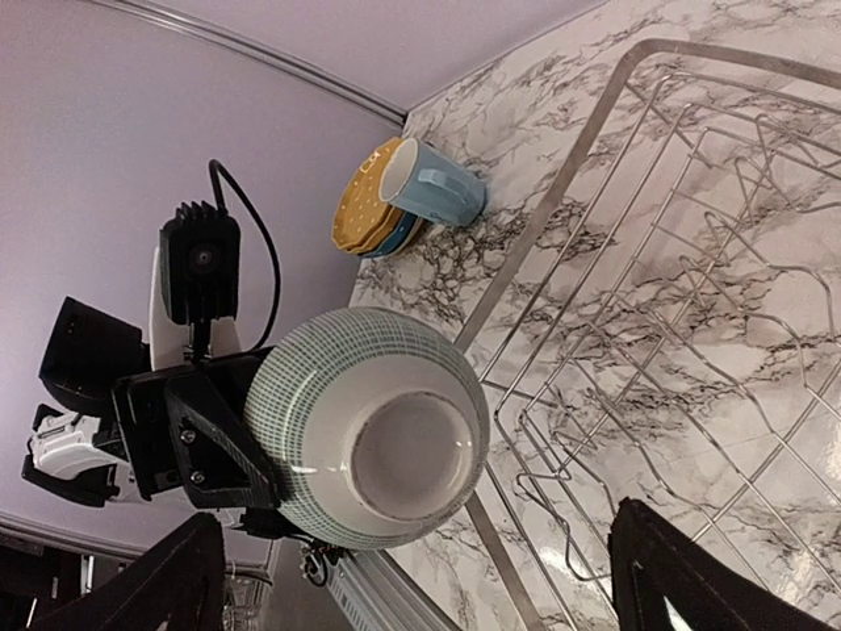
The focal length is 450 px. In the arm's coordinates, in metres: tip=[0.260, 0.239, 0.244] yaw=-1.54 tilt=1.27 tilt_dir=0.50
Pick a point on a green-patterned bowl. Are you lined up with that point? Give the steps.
Green-patterned bowl: pixel (365, 408)
Where the gripper would land if lowered vertically: (734, 512)
Offset right in the picture ~ -0.041 m
Offset up in the picture ~ 0.047 m
Picture right, in the arm's axes = (cos(yaw), sin(yaw)) = (cos(-1.54), sin(-1.54)) = (0.031, -1.000)
Picture up, in the arm's axes = (-sin(yaw), cos(yaw)) = (1.000, 0.031)
Move = offset right * picture right + offset up * picture up = -0.041 * (0.031, -1.000) + 0.047 * (1.000, 0.031) = (0.046, 0.042) m
Goal = tip + move = (0.260, 0.239) + (0.046, 0.042) = (0.306, 0.281) m
Distance to move = sqrt(0.046**2 + 0.042**2) = 0.062 m
Lined up (within 0.02 m)? 0.062 >= 0.02, so no
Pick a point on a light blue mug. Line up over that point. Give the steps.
Light blue mug: pixel (422, 183)
Where the gripper would land if lowered vertically: (734, 512)
Offset right in the picture ~ -0.175 m
Offset up in the picture ~ 0.370 m
Picture right, in the arm's axes = (cos(yaw), sin(yaw)) = (cos(-1.54), sin(-1.54)) = (0.031, -1.000)
Picture up, in the arm's axes = (-sin(yaw), cos(yaw)) = (1.000, 0.031)
Move = offset right * picture right + offset up * picture up = -0.175 * (0.031, -1.000) + 0.370 * (1.000, 0.031) = (0.365, 0.186) m
Goal = tip + move = (0.260, 0.239) + (0.365, 0.186) = (0.625, 0.425) m
Distance to move = sqrt(0.365**2 + 0.186**2) = 0.410 m
Already lined up (within 0.02 m)? 0.410 >= 0.02, so no
